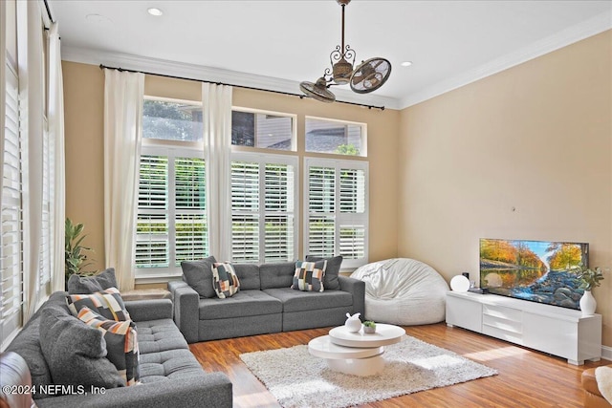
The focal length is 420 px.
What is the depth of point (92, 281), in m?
3.172
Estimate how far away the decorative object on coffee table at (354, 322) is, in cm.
373.2
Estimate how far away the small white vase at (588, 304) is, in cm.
397.7
